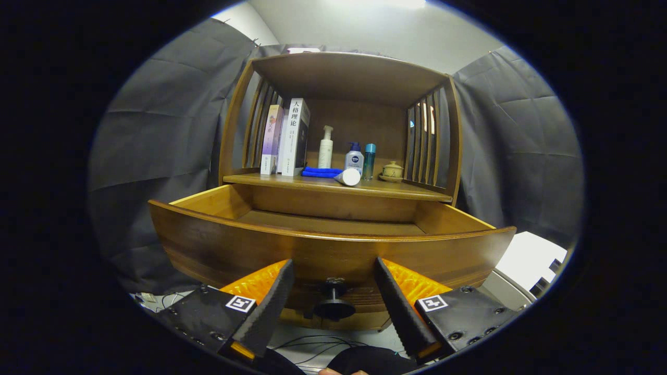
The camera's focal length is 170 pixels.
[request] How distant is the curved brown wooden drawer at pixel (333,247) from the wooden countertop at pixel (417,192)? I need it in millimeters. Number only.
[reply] 286
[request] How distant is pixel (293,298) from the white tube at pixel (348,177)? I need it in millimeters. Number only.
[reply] 264
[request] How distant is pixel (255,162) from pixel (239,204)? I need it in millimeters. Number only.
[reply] 172
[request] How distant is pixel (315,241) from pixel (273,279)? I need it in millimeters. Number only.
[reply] 49
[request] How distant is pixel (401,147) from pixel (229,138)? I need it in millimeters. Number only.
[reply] 615
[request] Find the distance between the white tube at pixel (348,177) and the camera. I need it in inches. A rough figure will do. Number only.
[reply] 13
